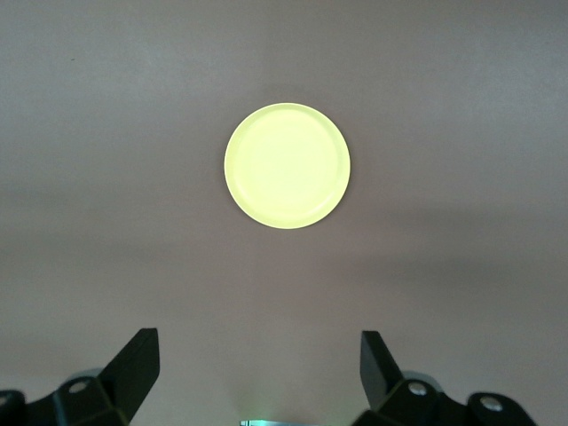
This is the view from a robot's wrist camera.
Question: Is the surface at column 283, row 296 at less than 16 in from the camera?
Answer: no

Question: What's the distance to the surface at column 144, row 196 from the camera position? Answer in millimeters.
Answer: about 544 mm

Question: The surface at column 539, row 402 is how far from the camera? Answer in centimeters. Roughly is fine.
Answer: about 59 cm

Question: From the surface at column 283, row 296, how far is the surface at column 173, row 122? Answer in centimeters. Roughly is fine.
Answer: about 33 cm

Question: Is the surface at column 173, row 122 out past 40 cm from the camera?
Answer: yes

